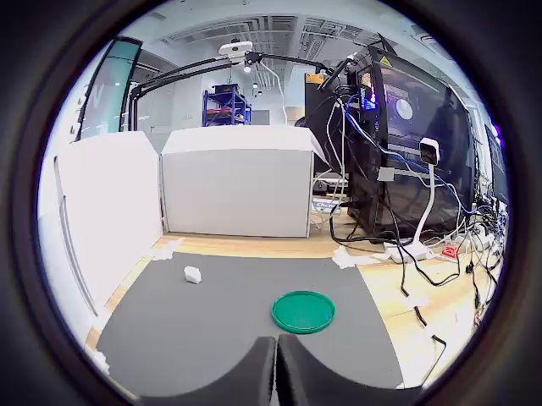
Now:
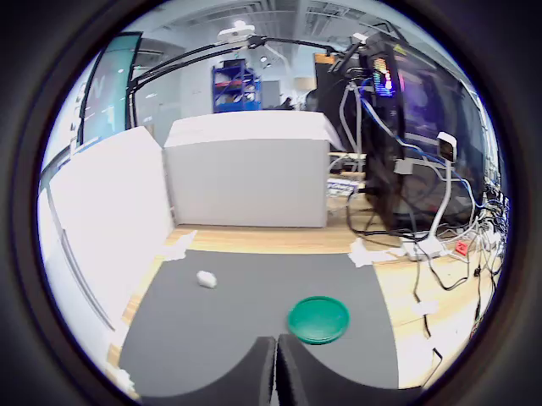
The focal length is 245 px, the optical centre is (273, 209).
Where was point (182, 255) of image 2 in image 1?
[169, 256]
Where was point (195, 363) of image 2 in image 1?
[176, 349]
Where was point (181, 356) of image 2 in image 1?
[163, 342]
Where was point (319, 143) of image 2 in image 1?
[306, 154]
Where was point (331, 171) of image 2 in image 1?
[315, 192]
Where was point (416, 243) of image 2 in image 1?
[400, 247]
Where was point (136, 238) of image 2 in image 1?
[129, 232]
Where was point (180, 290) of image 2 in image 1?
[167, 283]
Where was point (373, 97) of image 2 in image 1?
[359, 113]
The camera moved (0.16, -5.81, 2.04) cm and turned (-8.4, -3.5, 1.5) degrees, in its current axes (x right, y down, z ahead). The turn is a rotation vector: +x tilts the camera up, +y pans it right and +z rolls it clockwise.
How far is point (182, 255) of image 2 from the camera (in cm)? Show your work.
Same point in image 1: (169, 256)
Lens distortion: too large to triangulate
Depth: about 43.2 cm
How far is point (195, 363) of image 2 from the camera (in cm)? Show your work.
Same point in image 1: (176, 349)
Lens distortion: too large to triangulate
Depth: about 21.6 cm
